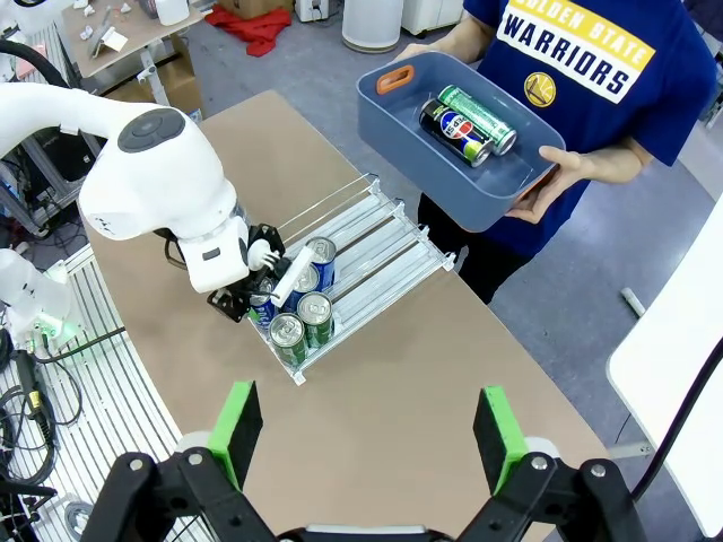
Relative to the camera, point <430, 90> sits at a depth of 624 millimetres.
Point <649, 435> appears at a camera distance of 679 millimetres.
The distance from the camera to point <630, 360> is 742 millimetres.
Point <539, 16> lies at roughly 494 millimetres from the camera.
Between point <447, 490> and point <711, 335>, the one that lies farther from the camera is point <711, 335>.
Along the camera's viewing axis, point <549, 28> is 493 millimetres out.
